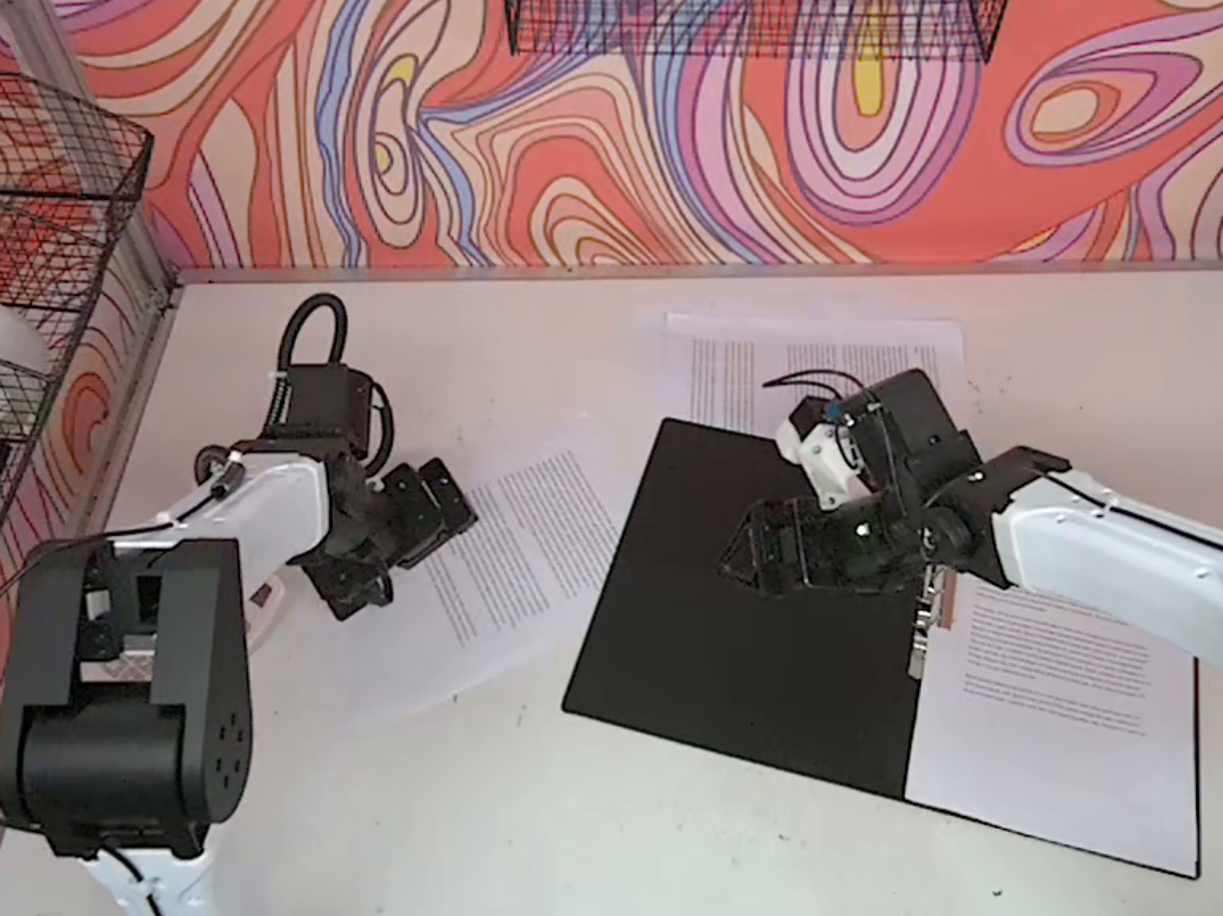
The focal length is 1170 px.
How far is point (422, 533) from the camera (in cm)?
89.9
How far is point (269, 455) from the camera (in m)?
0.716
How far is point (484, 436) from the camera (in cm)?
110.1
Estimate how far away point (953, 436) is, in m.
0.757
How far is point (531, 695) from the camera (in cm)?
93.4
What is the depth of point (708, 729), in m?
0.911
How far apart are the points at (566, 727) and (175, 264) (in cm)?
69.0
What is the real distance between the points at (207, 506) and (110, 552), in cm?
6.8
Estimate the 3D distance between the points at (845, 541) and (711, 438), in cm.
31.1
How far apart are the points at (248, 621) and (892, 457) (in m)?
0.405
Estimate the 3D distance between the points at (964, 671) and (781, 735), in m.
0.163
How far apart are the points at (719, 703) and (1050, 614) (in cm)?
29.4
